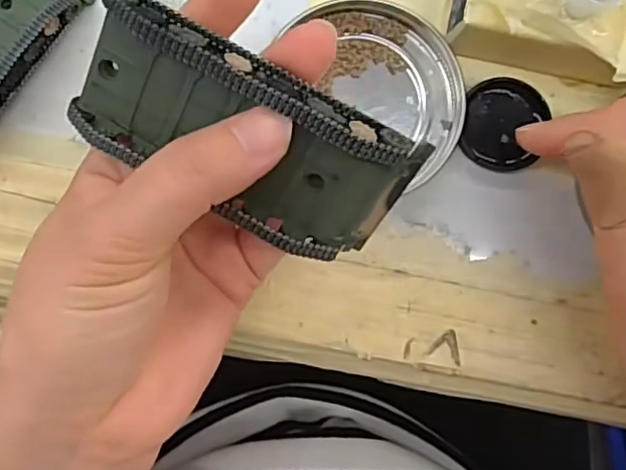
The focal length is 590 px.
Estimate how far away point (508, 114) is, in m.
0.231
